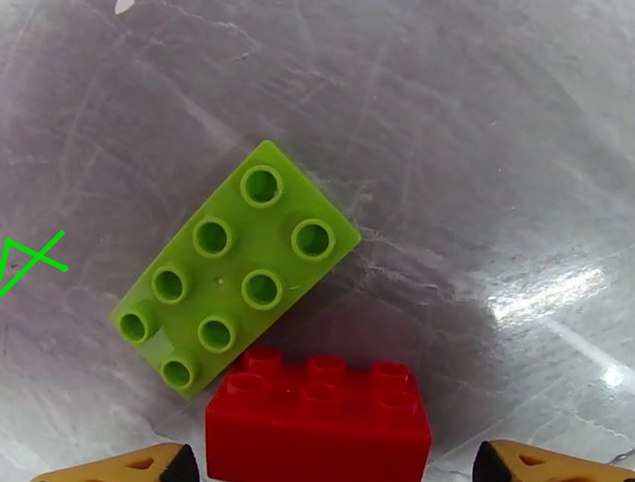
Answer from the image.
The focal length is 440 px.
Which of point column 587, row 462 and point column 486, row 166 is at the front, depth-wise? Should be point column 587, row 462.
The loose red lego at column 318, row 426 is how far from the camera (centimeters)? About 8.2 centimeters from the camera.
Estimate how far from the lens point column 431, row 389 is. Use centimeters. Depth: 11.1 centimeters.
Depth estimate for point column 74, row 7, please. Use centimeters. I'd estimate 10.2 centimeters.
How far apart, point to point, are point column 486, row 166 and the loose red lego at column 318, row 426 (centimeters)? It comes to 7.2 centimeters.
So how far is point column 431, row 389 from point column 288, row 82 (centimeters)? It's about 8.8 centimeters.
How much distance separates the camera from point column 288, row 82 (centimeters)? Close to 10.2 centimeters.
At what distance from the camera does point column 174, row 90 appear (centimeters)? About 10.4 centimeters.
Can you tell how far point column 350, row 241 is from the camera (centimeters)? 9.5 centimeters from the camera.
